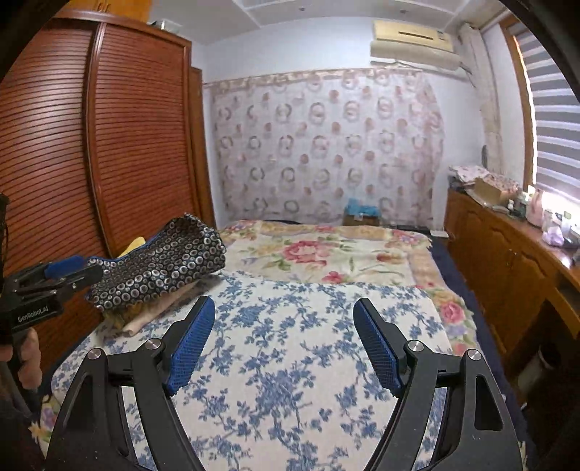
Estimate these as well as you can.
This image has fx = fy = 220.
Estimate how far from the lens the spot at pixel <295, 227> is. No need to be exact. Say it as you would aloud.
One hundred fifty-four centimetres

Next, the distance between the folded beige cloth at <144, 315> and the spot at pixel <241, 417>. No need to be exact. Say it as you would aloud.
Thirty centimetres

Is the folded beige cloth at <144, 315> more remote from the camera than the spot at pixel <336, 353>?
Yes

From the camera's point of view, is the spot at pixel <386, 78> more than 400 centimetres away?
No

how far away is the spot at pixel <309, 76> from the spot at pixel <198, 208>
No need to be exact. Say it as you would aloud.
One hundred fifty-eight centimetres

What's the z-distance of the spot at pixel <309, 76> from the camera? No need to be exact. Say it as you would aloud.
One hundred sixty-nine centimetres

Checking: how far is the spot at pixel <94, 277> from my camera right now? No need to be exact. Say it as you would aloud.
Seventeen centimetres

